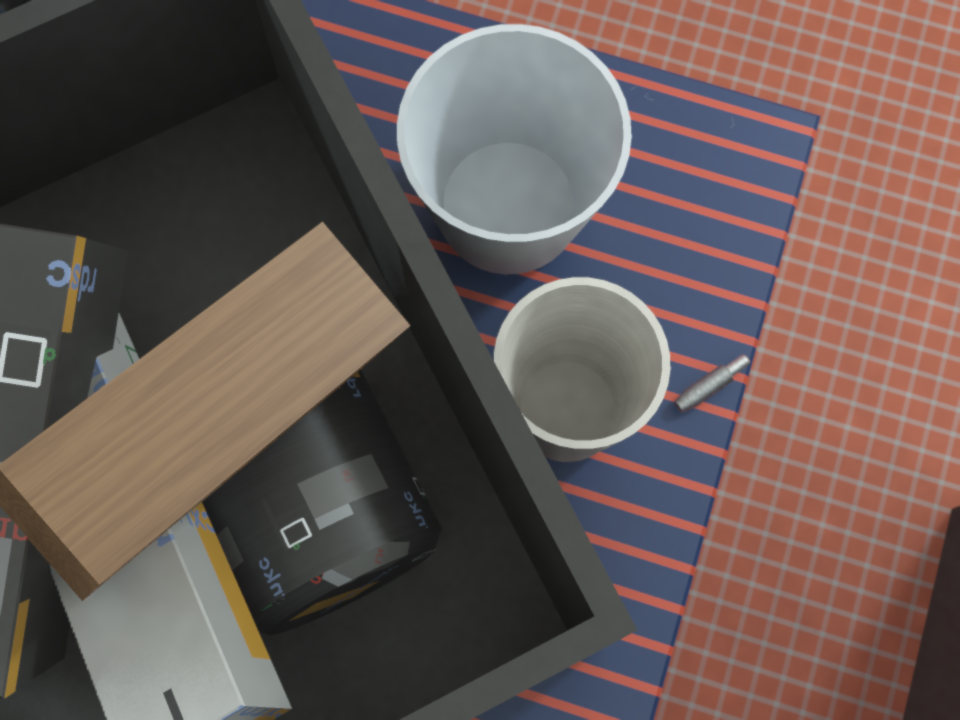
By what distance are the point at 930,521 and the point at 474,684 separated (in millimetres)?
938

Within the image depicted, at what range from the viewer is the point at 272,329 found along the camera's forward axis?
440mm

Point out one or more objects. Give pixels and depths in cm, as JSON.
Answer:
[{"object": "cup", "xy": [583, 365], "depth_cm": 58.1}]

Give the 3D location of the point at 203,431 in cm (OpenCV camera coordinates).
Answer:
(-8.7, 2.2, 42.3)

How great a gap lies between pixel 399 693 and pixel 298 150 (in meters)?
0.242

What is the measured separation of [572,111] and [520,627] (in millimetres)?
216

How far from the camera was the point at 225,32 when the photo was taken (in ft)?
1.829

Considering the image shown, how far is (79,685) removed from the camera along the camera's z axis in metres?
0.548

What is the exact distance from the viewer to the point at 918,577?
49.48 inches

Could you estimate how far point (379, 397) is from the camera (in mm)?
578

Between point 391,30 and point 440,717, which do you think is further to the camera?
point 391,30

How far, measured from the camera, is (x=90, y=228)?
1.956 feet

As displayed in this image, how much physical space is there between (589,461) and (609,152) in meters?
0.131

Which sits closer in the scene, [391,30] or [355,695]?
[355,695]

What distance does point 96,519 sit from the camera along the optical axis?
0.404m

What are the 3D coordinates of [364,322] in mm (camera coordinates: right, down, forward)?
(-39, -13, 453)

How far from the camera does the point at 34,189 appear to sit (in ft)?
1.965

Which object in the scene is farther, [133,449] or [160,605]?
[160,605]
